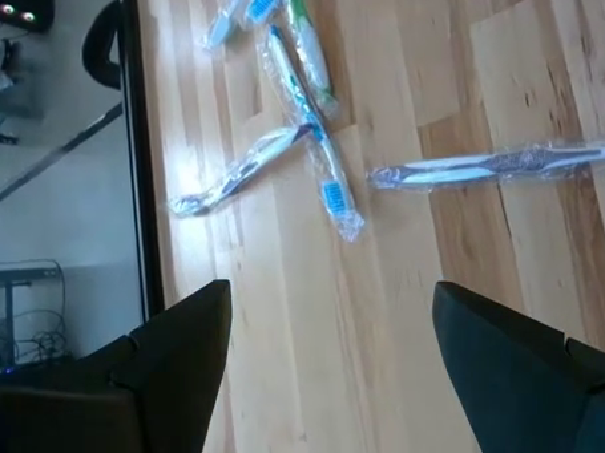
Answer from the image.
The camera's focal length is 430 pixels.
Query: Could you estimate how far the point at (x=51, y=251) is from the camera in m? No need to be exact.
Result: 3.0 m
Query: Work out which of the wrapped toothbrush @ (x=537, y=158) and the point at (x=87, y=174) is closer to the camera.
Result: The wrapped toothbrush @ (x=537, y=158)
Query: Compare the depth of the point at (x=111, y=254) and the point at (x=424, y=303); which is closer to the camera?
Result: The point at (x=424, y=303)
Query: Need depth of the point at (x=73, y=275) from the camera. Answer in m. No need to be exact.
Result: 2.8 m
Query: Need depth of the point at (x=415, y=106) from the camera. Answer in m. No need to be exact.
Result: 0.3 m
